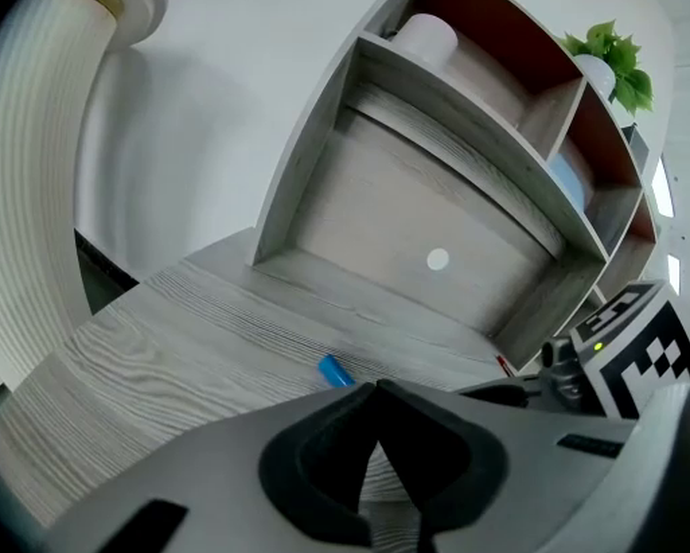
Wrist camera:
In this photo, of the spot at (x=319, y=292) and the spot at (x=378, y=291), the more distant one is the spot at (x=378, y=291).
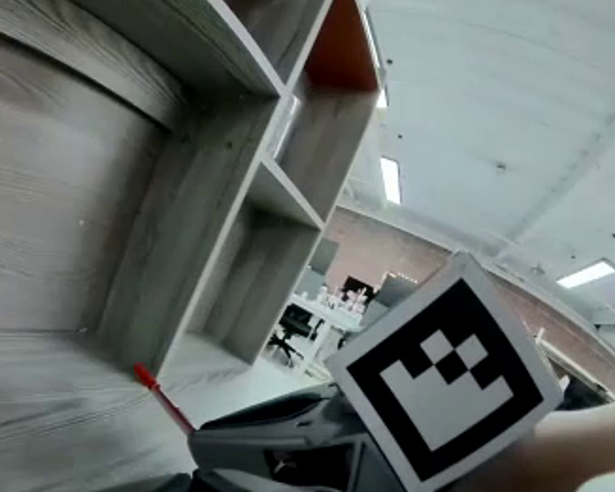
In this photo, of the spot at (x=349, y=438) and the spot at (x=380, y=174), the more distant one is the spot at (x=380, y=174).
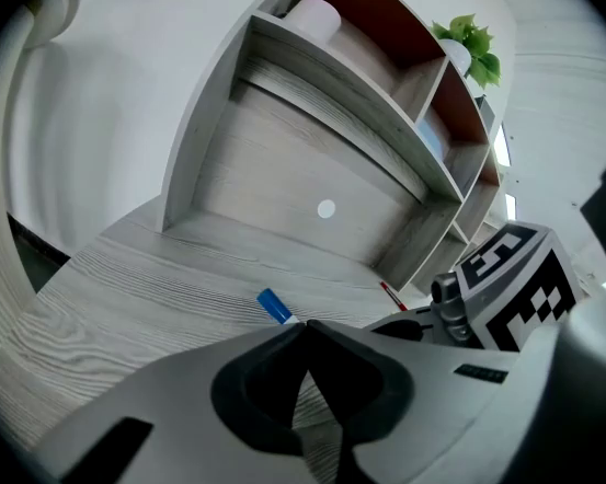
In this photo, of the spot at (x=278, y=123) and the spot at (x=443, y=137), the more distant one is the spot at (x=443, y=137).
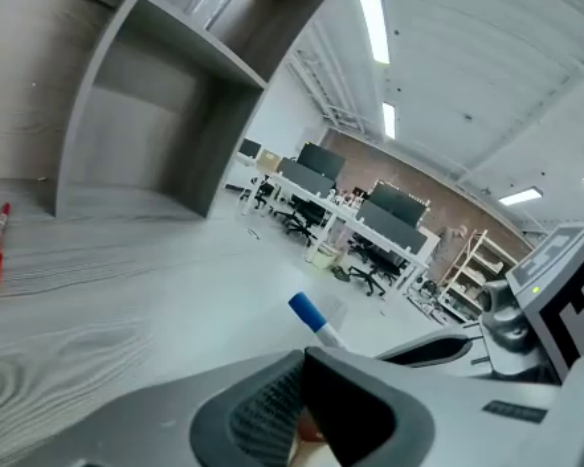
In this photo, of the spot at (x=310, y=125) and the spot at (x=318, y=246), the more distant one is the spot at (x=310, y=125).
